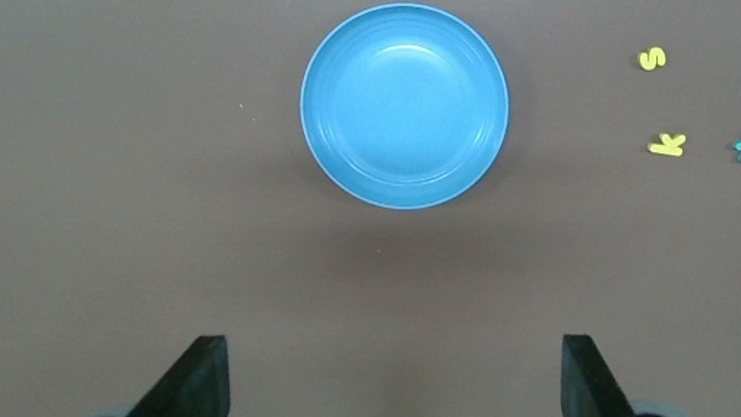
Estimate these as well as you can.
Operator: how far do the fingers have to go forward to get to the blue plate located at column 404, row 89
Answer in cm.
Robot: 39.4
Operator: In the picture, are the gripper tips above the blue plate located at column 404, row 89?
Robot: no
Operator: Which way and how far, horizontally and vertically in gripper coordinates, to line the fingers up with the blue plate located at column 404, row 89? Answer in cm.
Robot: left: 1.8 and up: 7.0
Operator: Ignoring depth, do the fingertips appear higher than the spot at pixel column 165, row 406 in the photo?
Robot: yes
